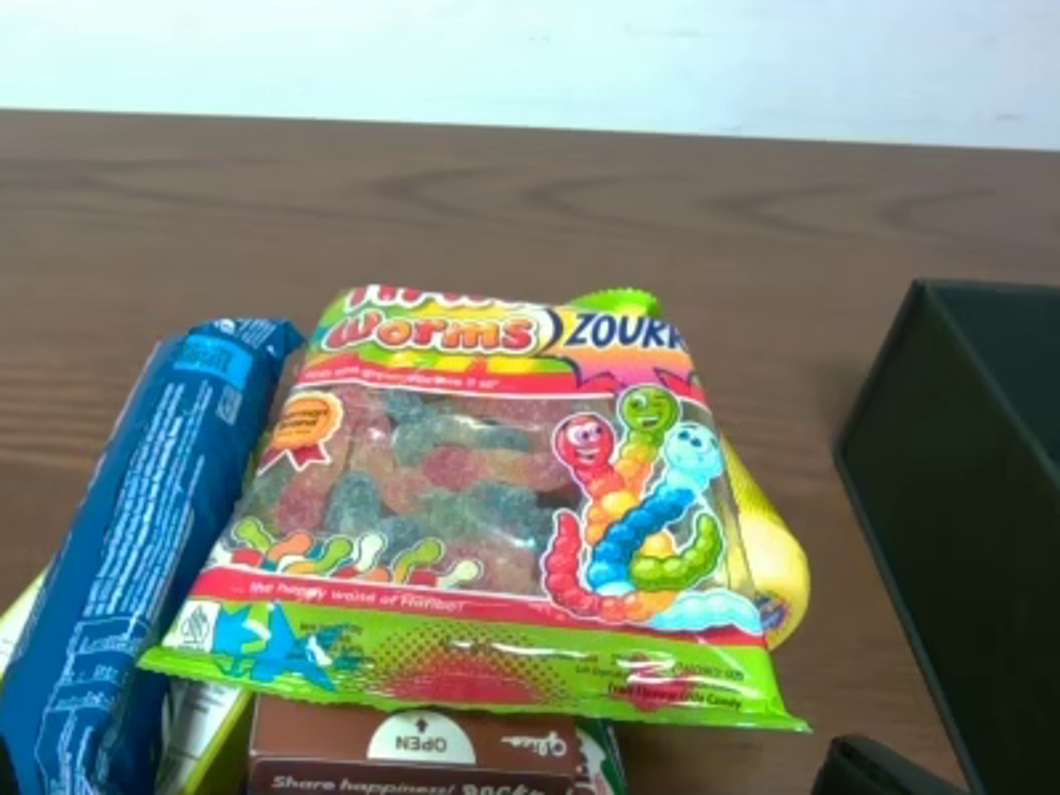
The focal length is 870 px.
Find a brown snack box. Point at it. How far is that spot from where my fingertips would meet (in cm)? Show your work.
Where the fingertips would meet: pixel (400, 780), depth ≈ 9.5 cm
Brown snack box: pixel (333, 753), depth ≈ 19.1 cm
Ahead = object depth - fingertip depth = 19.1 - 9.5 = 9.6 cm
Right of the fingertips ≈ -1.6 cm
Down from the fingertips ≈ 2.8 cm
Distance = √(ahead² + right² + down²) = √(9.6² + (-1.6)² + 2.8²) = 10.1 cm
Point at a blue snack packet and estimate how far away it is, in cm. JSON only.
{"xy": [78, 708], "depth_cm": 18.3}
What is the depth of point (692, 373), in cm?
24.3
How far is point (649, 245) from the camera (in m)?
0.46
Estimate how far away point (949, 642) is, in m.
0.26
